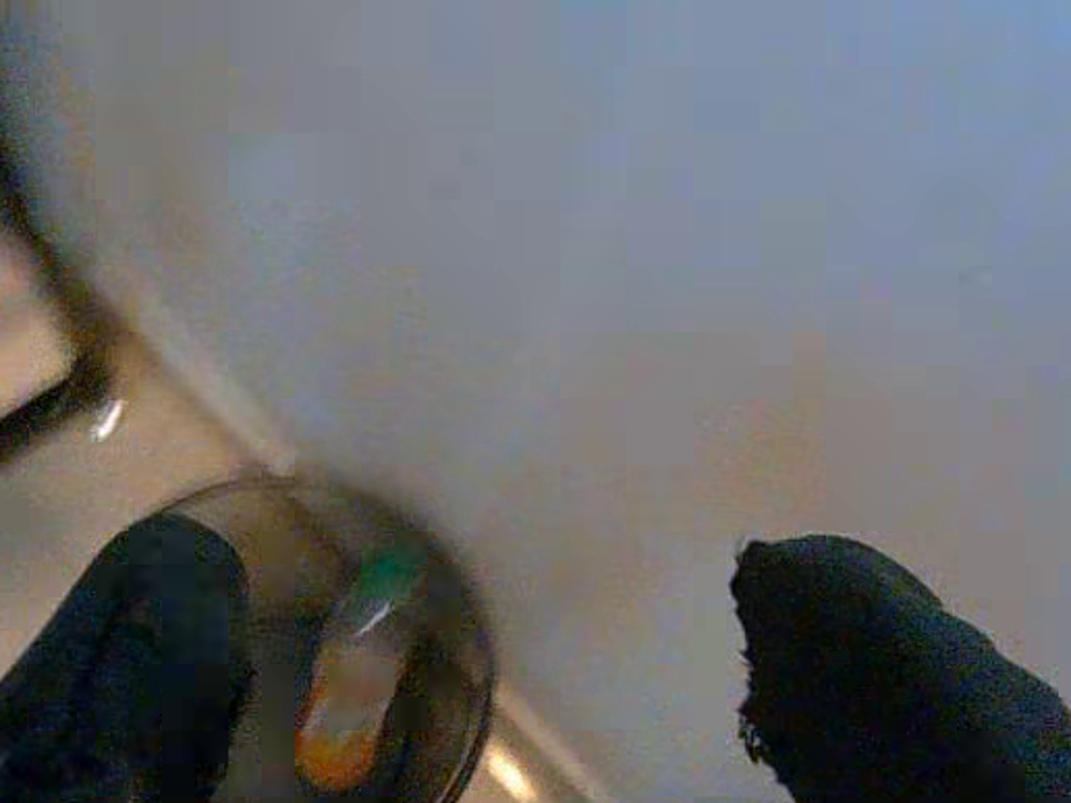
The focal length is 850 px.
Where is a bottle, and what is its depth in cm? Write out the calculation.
Location: (366, 638)
Opposite edges: (316, 657), (400, 680)
Size in the image = √((400 − 316)² + (680 − 657)²) = 87 px
Real size ≈ 6.2 cm
Depth = focal length × real size ÷ size in the image = 850 × 6.2 ÷ 87 = 60.6 cm
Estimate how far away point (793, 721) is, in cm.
8.6
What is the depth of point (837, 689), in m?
0.081
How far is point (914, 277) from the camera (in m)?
0.211
